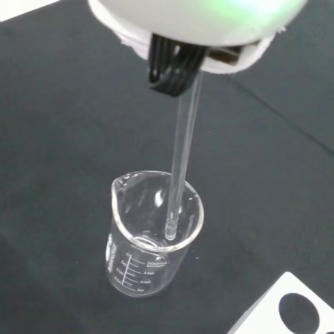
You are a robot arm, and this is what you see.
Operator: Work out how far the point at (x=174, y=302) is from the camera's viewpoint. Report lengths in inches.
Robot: 15.1 in.
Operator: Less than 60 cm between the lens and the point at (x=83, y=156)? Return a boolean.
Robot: True
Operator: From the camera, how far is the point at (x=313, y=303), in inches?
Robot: 12.2 in.
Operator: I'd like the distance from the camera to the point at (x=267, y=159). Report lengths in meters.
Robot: 0.510 m.
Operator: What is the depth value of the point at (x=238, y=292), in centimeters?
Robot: 40.1 cm.
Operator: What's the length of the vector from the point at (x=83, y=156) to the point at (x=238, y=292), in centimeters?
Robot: 21.4 cm.
